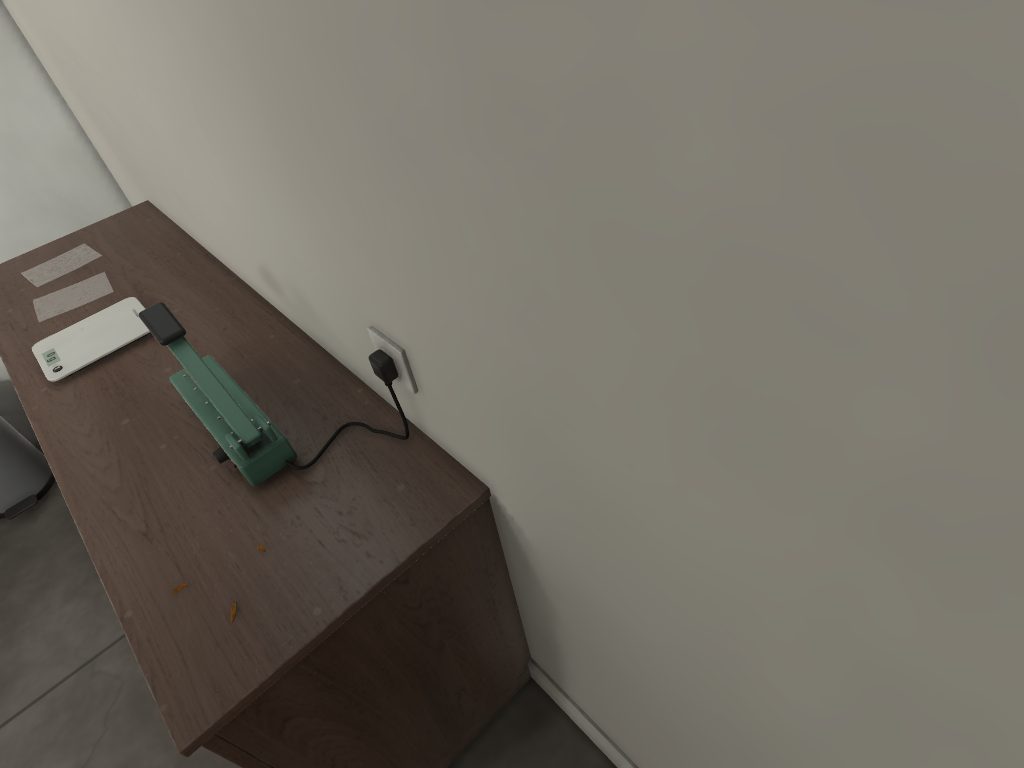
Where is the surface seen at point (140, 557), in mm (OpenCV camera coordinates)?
(-539, 252, 858)

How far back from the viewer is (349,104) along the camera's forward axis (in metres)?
0.533

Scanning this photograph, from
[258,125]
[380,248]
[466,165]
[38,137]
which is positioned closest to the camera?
[466,165]

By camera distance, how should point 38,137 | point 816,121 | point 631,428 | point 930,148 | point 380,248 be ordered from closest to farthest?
point 930,148
point 816,121
point 631,428
point 380,248
point 38,137

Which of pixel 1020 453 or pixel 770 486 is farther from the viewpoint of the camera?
pixel 770 486

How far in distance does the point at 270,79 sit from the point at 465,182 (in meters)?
0.317

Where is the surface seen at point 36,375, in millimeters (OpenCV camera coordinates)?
(-959, -17, 1193)

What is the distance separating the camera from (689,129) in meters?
0.295

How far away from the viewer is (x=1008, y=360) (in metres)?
0.246

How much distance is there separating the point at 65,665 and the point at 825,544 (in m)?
1.972

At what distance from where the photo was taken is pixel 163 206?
5.206 ft

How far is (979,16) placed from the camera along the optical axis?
0.193 metres

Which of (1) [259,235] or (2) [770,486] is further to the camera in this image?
(1) [259,235]

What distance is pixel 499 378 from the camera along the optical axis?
62.9 centimetres

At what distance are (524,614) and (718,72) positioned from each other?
3.567 feet

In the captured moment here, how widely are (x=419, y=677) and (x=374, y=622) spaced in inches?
9.73

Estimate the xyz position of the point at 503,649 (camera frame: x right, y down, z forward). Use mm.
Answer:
(-18, 551, 1227)

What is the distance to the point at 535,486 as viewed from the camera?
731mm

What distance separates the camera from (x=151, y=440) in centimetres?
102.3

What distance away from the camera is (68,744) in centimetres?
145.6

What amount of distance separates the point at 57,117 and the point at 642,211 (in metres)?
2.204

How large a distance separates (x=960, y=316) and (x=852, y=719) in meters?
0.406
